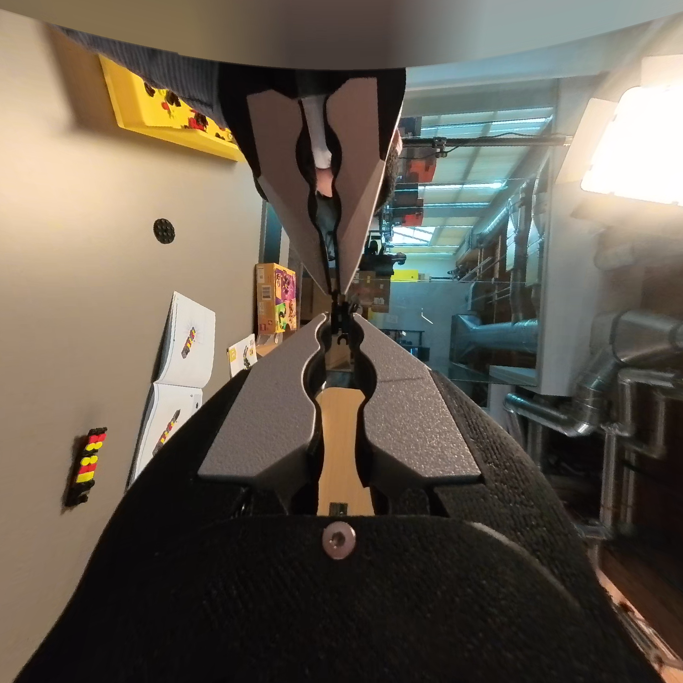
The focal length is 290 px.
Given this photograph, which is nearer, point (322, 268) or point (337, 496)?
point (322, 268)

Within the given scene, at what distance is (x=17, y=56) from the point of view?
23.4cm

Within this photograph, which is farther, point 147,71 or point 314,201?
point 147,71

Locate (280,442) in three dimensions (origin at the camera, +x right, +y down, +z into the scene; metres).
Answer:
(-0.015, 0.025, 0.072)

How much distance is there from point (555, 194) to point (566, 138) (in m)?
2.53

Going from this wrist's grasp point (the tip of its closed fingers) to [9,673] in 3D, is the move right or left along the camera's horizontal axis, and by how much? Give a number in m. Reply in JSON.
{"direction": "left", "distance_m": 0.297}

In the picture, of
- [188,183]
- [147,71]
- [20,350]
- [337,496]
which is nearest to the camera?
[147,71]

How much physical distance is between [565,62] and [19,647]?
163.64 inches

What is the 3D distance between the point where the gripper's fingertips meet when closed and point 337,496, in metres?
0.59

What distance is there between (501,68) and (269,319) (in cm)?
347.4

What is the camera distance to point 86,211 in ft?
0.96

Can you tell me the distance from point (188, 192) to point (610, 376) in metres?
3.17

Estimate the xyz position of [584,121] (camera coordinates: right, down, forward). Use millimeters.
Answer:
(579, -522, 681)

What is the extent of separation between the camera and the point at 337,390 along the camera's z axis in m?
0.67

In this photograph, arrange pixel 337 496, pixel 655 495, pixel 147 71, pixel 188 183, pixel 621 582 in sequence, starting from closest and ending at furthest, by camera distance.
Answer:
pixel 147 71 → pixel 188 183 → pixel 337 496 → pixel 621 582 → pixel 655 495

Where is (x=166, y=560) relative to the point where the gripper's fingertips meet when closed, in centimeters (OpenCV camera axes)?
(-2.9, 5.0, -10.5)

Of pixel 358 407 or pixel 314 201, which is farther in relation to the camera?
pixel 358 407

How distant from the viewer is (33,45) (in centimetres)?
24.3

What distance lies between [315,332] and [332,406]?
56.6 centimetres

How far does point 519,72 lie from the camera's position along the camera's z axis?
8.376 ft

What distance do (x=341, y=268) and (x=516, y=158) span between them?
5724 mm

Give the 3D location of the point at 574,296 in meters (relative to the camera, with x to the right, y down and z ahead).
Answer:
(2.134, -0.412, 2.622)

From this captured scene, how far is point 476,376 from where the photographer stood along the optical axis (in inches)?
178.04

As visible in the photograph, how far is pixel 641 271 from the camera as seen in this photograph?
2.52m

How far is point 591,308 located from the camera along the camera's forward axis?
8.513 ft

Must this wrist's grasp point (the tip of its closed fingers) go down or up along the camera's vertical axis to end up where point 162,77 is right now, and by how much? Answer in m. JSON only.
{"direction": "up", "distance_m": 0.161}

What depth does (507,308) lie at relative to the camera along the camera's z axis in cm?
489.2
